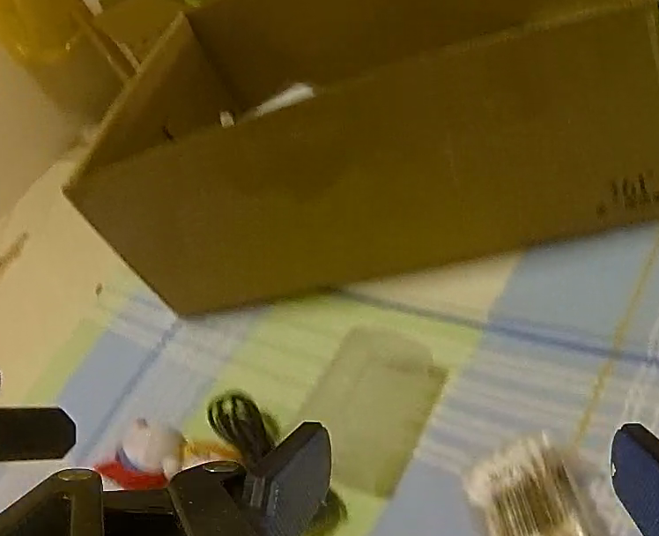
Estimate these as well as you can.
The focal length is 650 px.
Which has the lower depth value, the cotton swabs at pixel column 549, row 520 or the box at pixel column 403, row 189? the cotton swabs
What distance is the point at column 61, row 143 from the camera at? ~1.674 m
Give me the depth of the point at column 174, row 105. ~0.460 m
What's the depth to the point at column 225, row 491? ~0.093 m
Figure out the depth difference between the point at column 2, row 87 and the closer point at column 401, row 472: ~1.232 m
